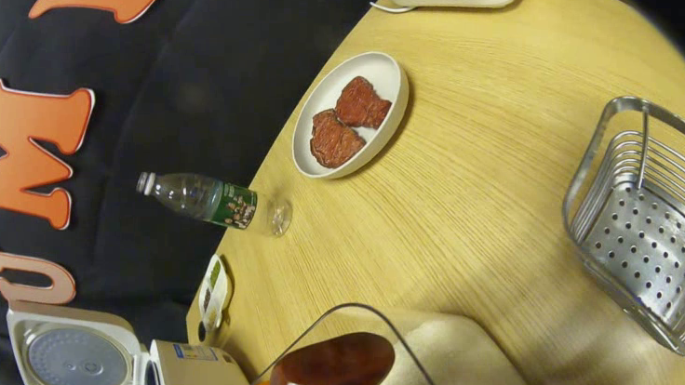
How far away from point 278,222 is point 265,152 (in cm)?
26.0

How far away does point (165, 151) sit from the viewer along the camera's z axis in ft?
1.700

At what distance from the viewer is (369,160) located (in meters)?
0.339

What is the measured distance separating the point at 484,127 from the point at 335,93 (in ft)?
0.824

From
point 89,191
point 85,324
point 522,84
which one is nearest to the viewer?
point 522,84

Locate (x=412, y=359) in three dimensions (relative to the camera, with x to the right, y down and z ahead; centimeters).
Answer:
(5.4, 12.9, 17.5)

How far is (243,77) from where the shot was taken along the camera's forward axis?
0.511m

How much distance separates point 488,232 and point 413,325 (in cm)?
9.5

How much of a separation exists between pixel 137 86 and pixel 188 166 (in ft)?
0.740

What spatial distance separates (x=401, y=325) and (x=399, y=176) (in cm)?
16.1

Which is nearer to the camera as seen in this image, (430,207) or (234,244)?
(430,207)

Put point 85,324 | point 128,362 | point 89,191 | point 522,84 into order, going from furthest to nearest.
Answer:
point 89,191
point 128,362
point 85,324
point 522,84

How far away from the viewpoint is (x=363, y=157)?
31.7 cm

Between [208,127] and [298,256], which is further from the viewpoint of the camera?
[208,127]

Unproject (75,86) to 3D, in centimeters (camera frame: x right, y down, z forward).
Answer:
(-46.8, -26.5, 35.1)

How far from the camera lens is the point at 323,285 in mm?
324

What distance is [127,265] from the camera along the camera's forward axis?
589 millimetres

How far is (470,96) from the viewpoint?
10.00 inches

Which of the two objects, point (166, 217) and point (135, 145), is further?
point (166, 217)

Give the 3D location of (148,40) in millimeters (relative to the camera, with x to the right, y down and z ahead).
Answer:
(-320, -336, 384)

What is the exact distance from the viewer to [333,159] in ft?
1.213

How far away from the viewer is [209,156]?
1.878ft

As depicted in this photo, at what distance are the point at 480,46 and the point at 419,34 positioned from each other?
0.367 feet
